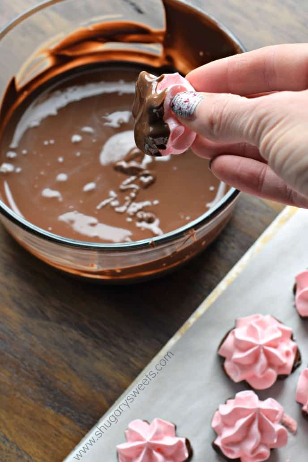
camera range to the chocolate base of cookie at column 279, row 377 (millimetres): 394
sensor-to-swirled meringue peak at column 259, row 351 distance (millimetres): 393
real distance the pink piped frosting swirl at column 169, row 117 to the spot at column 51, row 367 (millimetres): 136
farther from camera (the spot at column 228, row 286 vs the pink piped frosting swirl at column 169, row 117): spot at column 228, row 286
